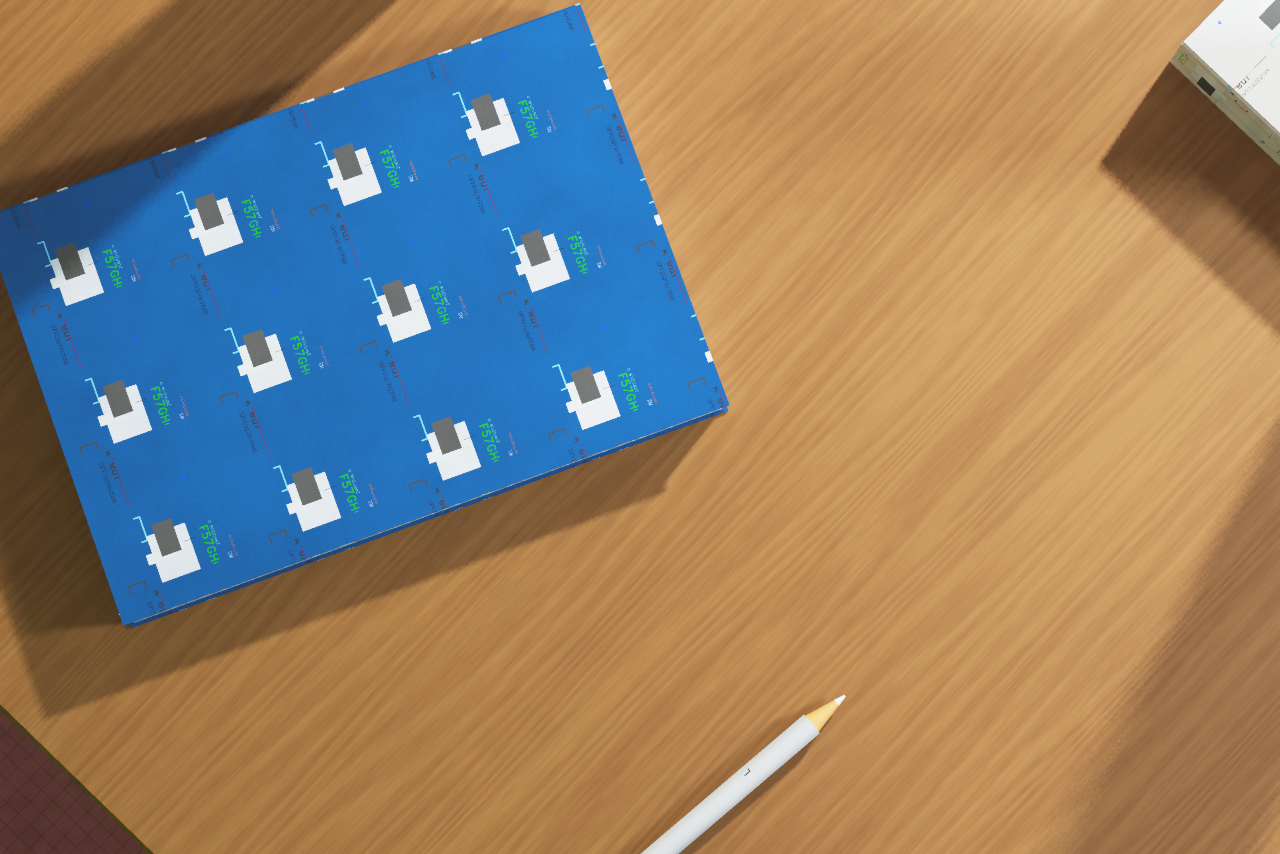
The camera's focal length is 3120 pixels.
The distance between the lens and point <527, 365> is 118 cm.
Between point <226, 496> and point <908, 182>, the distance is 29 cm.
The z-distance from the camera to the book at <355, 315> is 118 cm.
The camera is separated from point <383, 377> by 118 cm.
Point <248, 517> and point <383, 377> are 7 cm apart.
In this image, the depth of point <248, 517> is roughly 117 cm.
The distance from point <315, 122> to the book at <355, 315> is 8 cm.
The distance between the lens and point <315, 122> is 119 cm.
